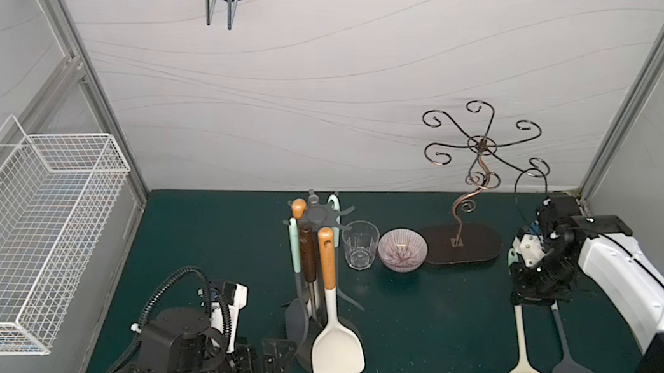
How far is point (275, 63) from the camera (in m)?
0.985
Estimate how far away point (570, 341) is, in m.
0.947
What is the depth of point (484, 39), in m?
0.950
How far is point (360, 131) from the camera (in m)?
1.128
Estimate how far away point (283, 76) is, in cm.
99.5
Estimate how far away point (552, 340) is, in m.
0.981
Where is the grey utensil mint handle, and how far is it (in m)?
(296, 309), 0.885 m
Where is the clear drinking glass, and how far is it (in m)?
(359, 237), 1.085 m
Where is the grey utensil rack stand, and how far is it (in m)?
(320, 216), 0.648 m
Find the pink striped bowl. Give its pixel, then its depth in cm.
(402, 250), 110.1 cm
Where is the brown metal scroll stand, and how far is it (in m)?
(457, 243), 1.111 m
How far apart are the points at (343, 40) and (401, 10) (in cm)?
12.7
